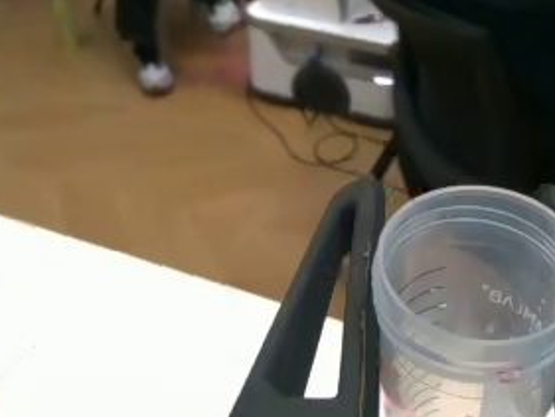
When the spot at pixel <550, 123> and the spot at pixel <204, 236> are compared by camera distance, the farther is the spot at pixel <204, 236>.
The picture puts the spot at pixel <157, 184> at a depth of 1.9 meters.
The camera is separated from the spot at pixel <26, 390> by 0.4 meters.
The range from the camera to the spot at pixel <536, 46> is 0.7 meters.
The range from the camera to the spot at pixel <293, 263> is 1.6 meters.
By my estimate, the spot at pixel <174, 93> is 2.3 meters from the camera.
